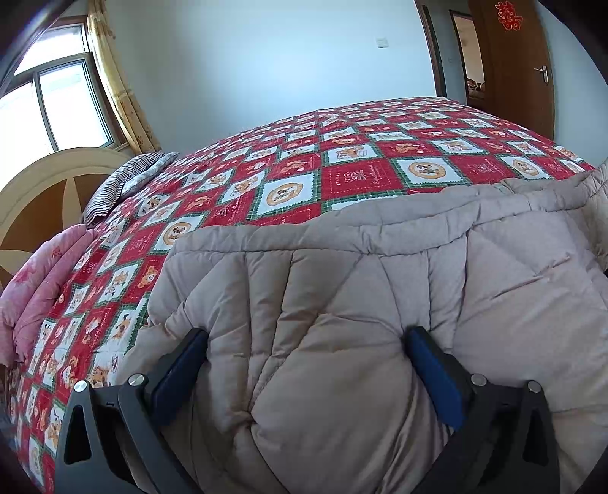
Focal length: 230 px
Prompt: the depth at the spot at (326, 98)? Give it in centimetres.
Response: 162.6

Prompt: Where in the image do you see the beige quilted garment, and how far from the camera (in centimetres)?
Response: (380, 304), 10.0 cm

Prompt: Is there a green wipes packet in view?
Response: no

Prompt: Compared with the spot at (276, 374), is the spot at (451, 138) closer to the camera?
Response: no

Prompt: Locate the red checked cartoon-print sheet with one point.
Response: (342, 167)

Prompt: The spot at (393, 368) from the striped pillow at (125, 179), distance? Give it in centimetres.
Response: 133.4

